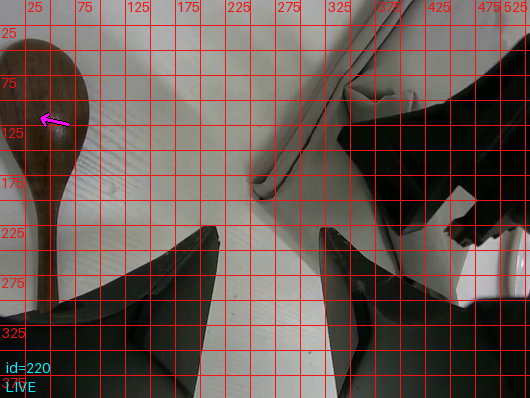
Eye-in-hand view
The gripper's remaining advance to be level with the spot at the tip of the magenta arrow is 1 in.
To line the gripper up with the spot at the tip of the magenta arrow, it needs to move 3 in to the left.
